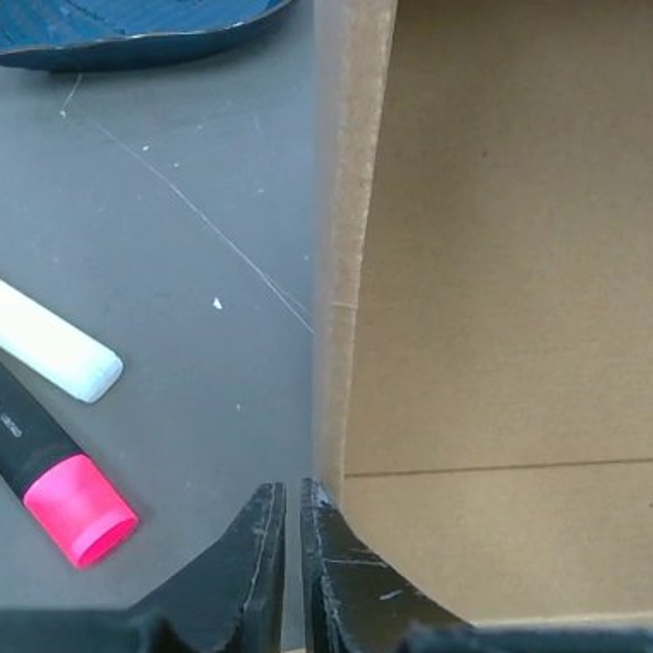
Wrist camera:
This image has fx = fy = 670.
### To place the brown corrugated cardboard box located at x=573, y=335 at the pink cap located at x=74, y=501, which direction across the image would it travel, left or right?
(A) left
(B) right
(A) left

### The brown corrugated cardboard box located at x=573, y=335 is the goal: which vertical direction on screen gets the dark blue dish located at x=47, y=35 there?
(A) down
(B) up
(A) down

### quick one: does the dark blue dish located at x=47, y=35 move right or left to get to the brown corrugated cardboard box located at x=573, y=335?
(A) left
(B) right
(B) right

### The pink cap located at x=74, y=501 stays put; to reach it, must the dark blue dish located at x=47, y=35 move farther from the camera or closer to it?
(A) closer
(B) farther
(A) closer

